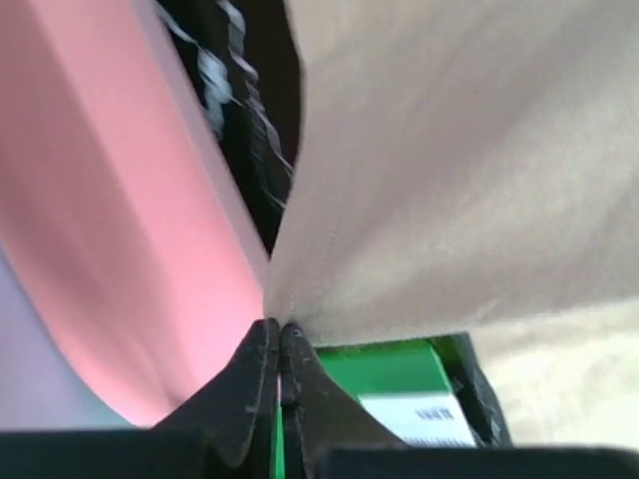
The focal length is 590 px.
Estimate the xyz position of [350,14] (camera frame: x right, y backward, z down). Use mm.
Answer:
(11, -211, -80)

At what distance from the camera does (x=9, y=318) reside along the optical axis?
350 mm

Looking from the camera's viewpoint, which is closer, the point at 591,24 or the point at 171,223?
the point at 591,24

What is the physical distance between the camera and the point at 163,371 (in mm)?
328

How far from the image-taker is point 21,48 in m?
0.276

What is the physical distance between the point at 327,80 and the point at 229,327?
0.137m

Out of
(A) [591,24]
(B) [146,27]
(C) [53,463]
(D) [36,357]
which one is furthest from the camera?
(D) [36,357]

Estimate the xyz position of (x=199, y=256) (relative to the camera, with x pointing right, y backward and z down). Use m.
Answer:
(-0.058, -0.280, 0.008)

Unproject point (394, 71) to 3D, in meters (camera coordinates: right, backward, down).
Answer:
(0.024, -0.193, -0.054)

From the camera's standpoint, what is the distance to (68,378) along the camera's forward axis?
373mm

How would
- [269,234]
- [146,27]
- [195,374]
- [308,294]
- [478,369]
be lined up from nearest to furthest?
[308,294]
[146,27]
[478,369]
[269,234]
[195,374]

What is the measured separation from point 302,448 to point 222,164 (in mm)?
205

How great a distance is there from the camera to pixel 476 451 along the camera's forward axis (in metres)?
0.034

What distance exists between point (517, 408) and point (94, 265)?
0.751 ft

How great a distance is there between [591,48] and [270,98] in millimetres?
134

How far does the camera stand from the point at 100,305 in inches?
12.96

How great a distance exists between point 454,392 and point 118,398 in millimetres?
208

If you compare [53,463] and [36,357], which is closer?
[53,463]

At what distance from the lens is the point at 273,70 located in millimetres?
256

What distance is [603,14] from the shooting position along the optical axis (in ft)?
0.567

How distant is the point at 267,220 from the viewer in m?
0.289

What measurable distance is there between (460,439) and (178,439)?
263 millimetres

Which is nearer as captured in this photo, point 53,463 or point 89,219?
point 53,463
